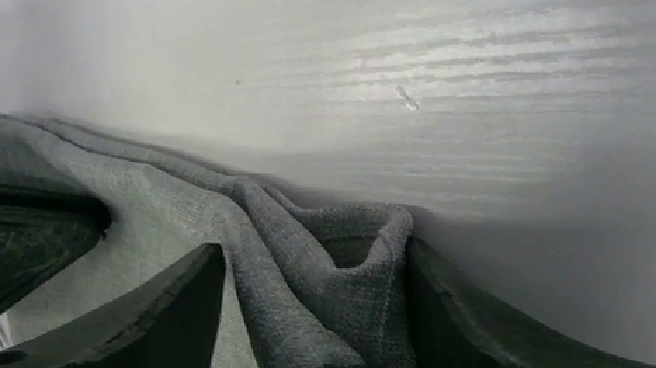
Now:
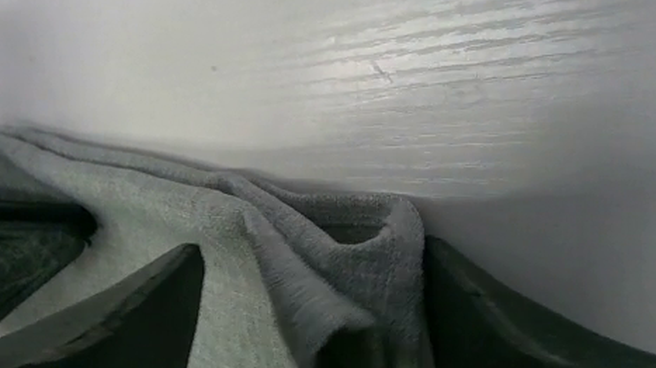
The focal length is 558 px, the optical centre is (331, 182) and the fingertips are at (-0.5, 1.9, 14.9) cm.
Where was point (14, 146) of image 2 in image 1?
[36, 135]
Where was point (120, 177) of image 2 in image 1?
[136, 172]
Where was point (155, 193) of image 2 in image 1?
[166, 192]
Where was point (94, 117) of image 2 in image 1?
[117, 111]
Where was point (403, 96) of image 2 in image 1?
[429, 123]
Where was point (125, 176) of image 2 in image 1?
[141, 171]
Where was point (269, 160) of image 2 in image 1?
[287, 172]
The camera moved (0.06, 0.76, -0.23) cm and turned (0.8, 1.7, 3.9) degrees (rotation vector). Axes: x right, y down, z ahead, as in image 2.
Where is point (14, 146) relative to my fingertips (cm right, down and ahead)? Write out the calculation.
Match in image 1: (36, 135)
Lens distortion: small
With the camera's turn undone = (36, 135) rotated by (-0.8, -1.7, -3.9) degrees = (12, 163)
Disparity in y = 163 - 146 = 17 px
Pixels from centre = 163 - 182 = -19 px
Depth = (focal length × move down - pixels from centre × move ahead) / disparity = (558 × 0.76 - (-19) × (-0.23)) / 17 = (424.08 - 4.37) / 17 = 419.71 / 17 = 24.7 cm
Right of the camera ≈ -14.2 cm
Down from the camera ≈ -1.6 cm
From the fingertips = (right, down, depth) - fingertips = (-14.2, -1.6, 24.7) - (-0.5, 1.9, 14.9) = (-13.7, -3.5, 9.8) cm
Would closing now pinch that exact spot? no
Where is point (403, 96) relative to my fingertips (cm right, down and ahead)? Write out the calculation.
Match in image 1: (429, 123)
Lens distortion: small
With the camera's turn undone = (429, 123) rotated by (-0.8, -1.7, -3.9) degrees = (408, 125)
Disparity in y = 125 - 96 = 29 px
Pixels from centre = 125 - 182 = -57 px
Depth = (focal length × move down - pixels from centre × move ahead) / disparity = (558 × 0.76 - (-57) × (-0.23)) / 29 = (424.08 - 13.11) / 29 = 410.97 / 29 = 14.2 cm
Right of the camera = (x - centre x) × depth / focal length = (403 - 331) × 14.2 / 558 = 1.8 cm
Down from the camera = (y - centre y) × depth / focal length = (96 - 182) × 14.2 / 558 = -2.2 cm
From the fingertips = (right, down, depth) - fingertips = (1.8, -2.2, 14.2) - (-0.5, 1.9, 14.9) = (2.3, -4.1, -0.7) cm
Would closing now pinch that exact spot? no
